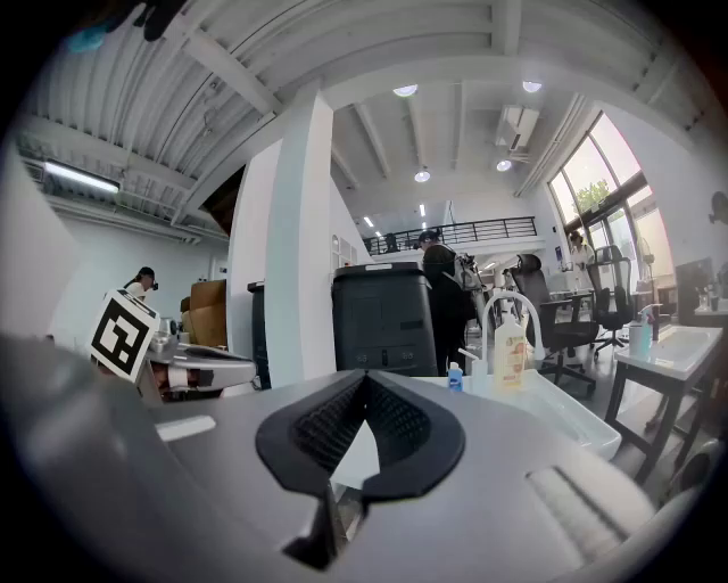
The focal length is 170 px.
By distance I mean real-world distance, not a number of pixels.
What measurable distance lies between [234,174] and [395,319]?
2314mm

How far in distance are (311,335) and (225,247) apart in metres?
4.236

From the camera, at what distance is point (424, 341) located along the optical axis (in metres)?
0.843

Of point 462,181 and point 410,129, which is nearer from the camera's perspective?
point 410,129

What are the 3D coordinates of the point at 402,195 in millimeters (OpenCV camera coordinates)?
(1271, -3327, 5735)

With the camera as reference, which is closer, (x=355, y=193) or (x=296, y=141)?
(x=296, y=141)

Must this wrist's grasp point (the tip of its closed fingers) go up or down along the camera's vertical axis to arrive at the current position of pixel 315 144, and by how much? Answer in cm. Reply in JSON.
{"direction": "up", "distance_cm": 85.5}

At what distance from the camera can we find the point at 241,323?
123.3 centimetres

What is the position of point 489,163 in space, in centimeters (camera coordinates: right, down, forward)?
(413.7, -416.7, 429.7)

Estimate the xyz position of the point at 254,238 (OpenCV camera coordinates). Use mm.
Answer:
(-1070, -457, 1422)

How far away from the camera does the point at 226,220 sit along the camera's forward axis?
6.916ft

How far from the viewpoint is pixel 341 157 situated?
4940 millimetres

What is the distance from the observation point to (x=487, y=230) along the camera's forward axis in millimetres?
5147

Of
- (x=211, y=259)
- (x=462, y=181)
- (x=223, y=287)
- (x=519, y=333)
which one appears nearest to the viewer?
(x=519, y=333)

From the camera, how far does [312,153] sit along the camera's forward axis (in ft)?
2.445

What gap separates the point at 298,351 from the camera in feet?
1.996

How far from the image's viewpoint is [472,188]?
16.256ft

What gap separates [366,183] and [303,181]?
6288mm

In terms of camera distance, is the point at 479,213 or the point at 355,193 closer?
the point at 479,213

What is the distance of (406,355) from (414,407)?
83.8 centimetres

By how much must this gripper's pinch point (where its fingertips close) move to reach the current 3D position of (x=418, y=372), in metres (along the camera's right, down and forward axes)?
(0.272, 0.396, 0.712)

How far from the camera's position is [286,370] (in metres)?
0.622

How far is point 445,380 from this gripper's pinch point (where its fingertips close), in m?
0.654

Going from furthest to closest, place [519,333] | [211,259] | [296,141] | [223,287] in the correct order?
[211,259] → [223,287] → [296,141] → [519,333]

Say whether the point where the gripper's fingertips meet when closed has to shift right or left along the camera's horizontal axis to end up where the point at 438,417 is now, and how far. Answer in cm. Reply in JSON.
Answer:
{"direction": "right", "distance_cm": 3.6}

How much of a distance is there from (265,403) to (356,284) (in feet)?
2.739

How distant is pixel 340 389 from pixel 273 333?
70.3 centimetres
